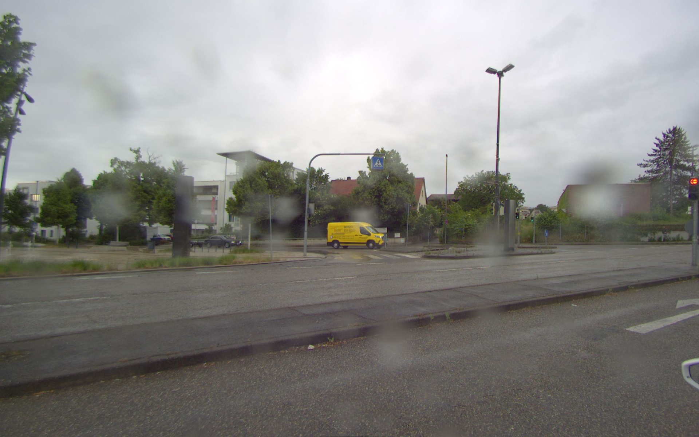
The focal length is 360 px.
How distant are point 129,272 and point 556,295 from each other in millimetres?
11050

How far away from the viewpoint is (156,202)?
30732 millimetres

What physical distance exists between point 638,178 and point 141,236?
97602 millimetres

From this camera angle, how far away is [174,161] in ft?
105

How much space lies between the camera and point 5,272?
32.2ft

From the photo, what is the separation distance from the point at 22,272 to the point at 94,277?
224cm

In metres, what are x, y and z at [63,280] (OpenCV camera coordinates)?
(-6.99, 1.39, 8.69)

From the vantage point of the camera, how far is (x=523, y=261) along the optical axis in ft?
47.4

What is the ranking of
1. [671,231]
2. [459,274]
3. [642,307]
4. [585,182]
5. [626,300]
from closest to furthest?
[642,307], [626,300], [459,274], [671,231], [585,182]

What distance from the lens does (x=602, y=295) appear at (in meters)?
7.56

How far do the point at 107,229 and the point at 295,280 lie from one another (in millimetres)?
66334

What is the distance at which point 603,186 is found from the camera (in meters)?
69.7

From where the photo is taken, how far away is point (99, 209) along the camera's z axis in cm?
3421

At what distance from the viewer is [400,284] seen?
8696mm

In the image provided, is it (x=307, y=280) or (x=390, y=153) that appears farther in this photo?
(x=390, y=153)

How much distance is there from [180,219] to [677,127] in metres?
81.7

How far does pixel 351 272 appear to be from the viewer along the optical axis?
419 inches

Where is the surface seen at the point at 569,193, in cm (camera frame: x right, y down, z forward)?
(4383, -526, 7228)

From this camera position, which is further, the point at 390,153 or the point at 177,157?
the point at 390,153

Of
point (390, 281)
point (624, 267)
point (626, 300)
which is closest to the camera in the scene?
point (626, 300)

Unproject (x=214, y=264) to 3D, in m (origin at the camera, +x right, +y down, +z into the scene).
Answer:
(-5.04, 1.53, 13.12)

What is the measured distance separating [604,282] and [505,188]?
249 feet

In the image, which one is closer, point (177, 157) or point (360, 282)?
point (360, 282)
